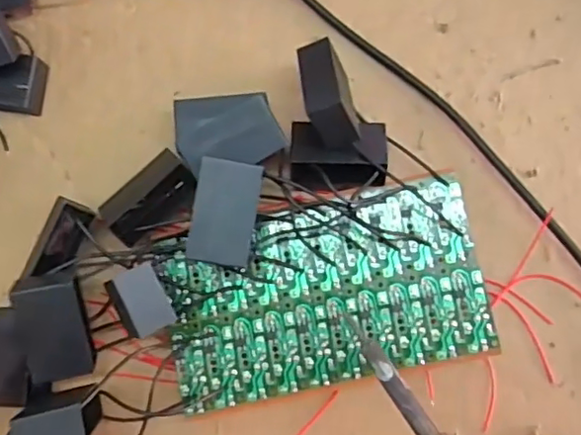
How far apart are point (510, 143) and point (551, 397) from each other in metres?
0.132

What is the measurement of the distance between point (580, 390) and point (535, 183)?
10.6 centimetres

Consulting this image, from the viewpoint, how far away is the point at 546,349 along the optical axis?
299 mm

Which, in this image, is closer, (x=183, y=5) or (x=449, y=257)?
(x=449, y=257)

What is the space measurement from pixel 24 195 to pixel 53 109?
5.0cm

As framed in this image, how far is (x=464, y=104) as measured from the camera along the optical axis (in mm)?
316

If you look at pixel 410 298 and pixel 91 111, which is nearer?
pixel 410 298

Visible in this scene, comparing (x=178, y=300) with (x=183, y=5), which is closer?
(x=178, y=300)

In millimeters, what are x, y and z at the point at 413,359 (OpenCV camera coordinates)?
(61, 70, 290)

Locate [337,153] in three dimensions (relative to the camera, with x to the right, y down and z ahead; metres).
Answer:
(0.023, -0.032, 0.292)

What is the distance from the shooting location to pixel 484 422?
11.56 inches

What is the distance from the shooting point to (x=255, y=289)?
29.9 centimetres

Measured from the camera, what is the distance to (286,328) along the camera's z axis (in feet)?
0.969

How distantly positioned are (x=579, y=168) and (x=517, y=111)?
4.4cm

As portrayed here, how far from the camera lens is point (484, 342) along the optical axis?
0.949 ft

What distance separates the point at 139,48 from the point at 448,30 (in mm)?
170

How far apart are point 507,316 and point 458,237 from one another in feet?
0.157

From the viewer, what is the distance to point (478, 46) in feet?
1.050

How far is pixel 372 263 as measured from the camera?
297 mm

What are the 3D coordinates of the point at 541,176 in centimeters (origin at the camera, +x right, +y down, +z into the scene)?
(13.2, -2.2, 30.9)

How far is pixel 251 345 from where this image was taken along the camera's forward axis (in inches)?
11.64
